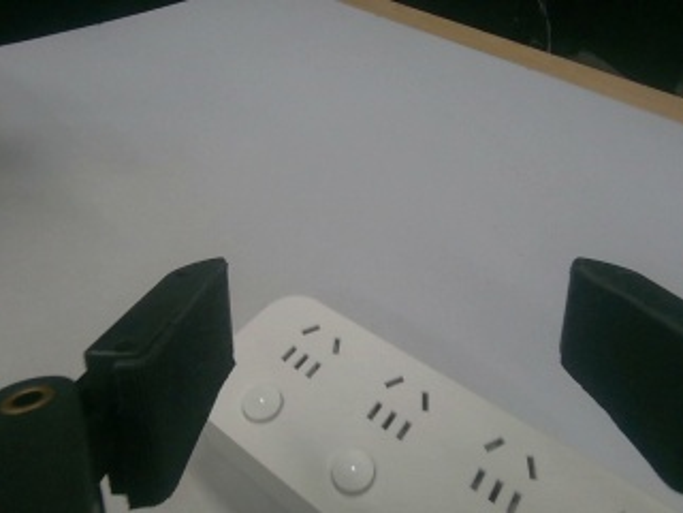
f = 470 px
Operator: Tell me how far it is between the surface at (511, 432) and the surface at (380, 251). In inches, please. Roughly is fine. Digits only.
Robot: 5
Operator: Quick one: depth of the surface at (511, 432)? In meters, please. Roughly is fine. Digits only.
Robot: 0.17
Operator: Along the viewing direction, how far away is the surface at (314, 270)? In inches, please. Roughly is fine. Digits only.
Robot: 10
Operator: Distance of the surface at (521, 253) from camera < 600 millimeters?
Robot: Yes.
